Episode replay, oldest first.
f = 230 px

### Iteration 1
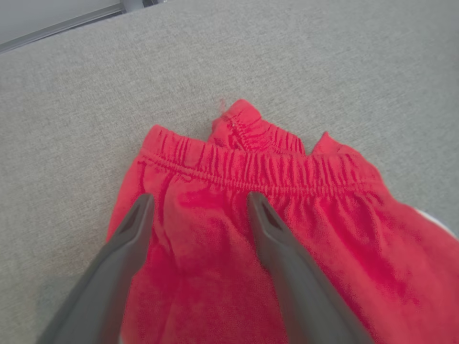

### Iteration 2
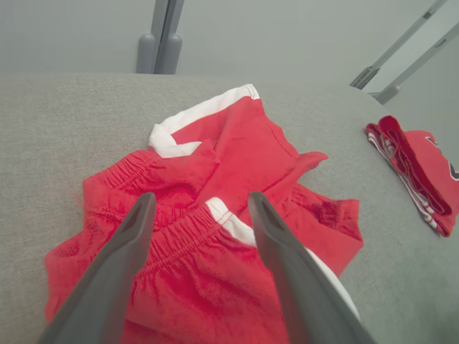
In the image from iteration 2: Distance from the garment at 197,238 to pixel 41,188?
It comes to 11.9 centimetres.

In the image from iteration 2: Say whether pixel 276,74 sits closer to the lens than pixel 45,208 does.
no

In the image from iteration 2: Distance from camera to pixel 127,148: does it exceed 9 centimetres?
yes

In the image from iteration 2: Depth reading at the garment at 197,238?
Approximately 16.0 centimetres.

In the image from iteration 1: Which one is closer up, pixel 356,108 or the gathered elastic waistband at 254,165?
The gathered elastic waistband at 254,165 is closest.

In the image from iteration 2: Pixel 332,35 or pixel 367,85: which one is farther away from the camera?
That would be pixel 367,85.

